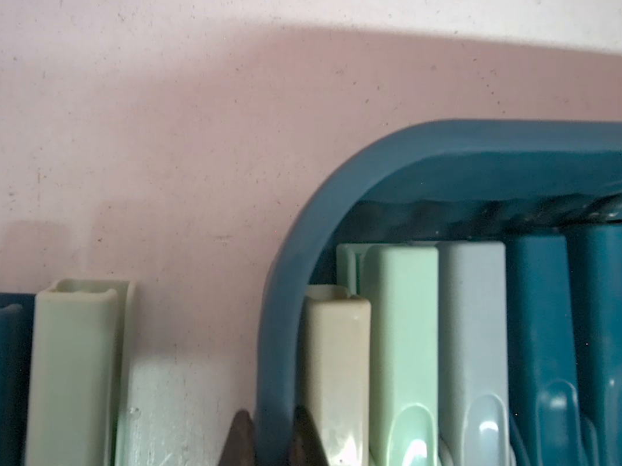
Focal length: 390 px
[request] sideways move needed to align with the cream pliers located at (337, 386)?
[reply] right: 2.3cm
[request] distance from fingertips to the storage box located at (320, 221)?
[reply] 5.2cm
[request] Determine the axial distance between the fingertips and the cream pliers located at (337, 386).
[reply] 1.9cm
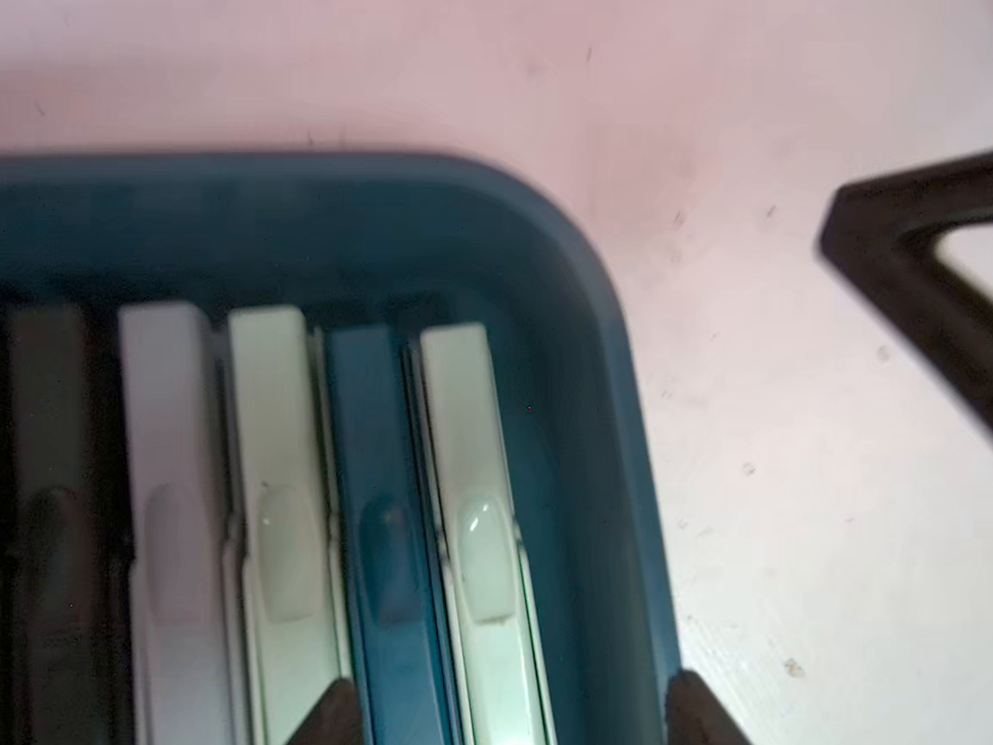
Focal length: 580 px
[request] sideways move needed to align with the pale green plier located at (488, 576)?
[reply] left: 0.5cm
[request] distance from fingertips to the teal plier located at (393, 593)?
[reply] 8.0cm
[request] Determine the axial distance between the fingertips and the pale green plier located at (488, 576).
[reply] 6.8cm
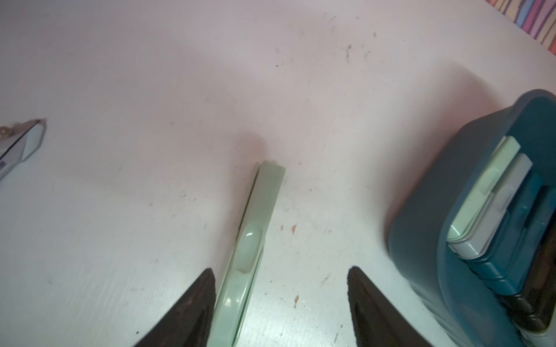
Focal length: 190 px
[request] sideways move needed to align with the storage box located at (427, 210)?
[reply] right: 13.6cm
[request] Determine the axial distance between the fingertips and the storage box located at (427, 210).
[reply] 8.0cm
